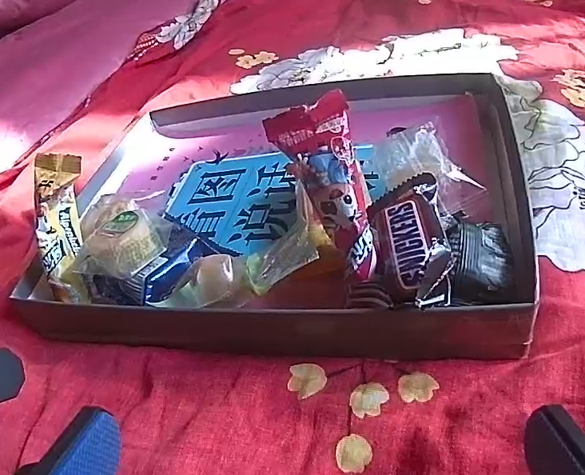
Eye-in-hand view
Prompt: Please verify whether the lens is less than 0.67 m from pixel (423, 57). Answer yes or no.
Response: Yes.

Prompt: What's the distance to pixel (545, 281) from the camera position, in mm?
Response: 227 mm.

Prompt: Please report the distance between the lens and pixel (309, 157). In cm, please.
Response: 21.1 cm.

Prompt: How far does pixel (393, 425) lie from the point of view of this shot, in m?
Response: 0.194 m.

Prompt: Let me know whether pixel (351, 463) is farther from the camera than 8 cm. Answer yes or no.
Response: Yes.

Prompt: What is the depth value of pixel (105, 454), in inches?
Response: 4.0 in.

